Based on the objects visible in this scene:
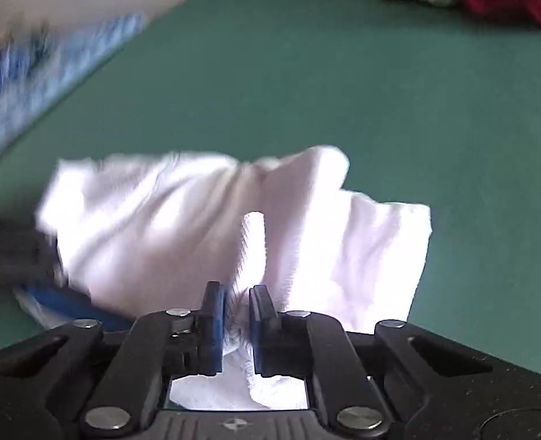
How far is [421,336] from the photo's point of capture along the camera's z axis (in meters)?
0.084

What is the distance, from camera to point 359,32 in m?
0.449

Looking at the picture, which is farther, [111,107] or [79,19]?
[79,19]

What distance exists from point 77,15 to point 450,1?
97.0 centimetres

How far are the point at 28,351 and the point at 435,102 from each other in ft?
1.097

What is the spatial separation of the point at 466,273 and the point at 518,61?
0.234m

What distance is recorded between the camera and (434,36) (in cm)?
39.6

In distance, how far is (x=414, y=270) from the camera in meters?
0.207

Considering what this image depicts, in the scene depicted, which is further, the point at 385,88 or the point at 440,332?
the point at 385,88

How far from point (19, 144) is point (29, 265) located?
44.2cm

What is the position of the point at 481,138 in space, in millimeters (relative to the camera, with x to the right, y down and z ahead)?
(153, -57, 282)

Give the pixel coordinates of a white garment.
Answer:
(176,228)

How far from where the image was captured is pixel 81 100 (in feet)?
1.857

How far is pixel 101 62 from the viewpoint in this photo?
0.751m

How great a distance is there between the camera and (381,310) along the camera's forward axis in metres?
0.175

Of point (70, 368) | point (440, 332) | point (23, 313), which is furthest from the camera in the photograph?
point (23, 313)

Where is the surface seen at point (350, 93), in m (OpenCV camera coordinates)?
(0.073, -0.112, 0.371)

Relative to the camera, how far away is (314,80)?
1.328 ft
